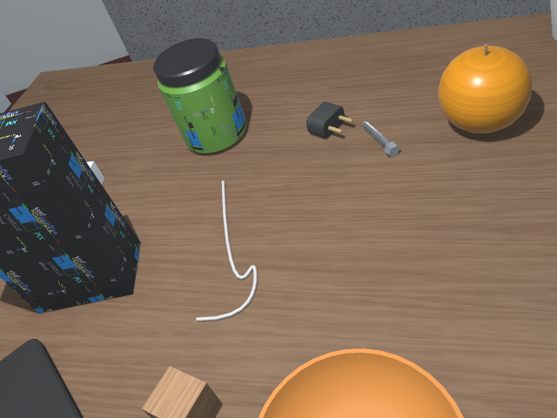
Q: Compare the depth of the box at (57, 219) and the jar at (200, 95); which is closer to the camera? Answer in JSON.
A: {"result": "box"}
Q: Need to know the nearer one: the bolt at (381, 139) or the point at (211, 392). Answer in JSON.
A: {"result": "point at (211, 392)"}
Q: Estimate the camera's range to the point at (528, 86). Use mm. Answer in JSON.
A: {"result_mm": 468}
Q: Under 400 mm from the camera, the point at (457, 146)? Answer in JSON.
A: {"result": false}
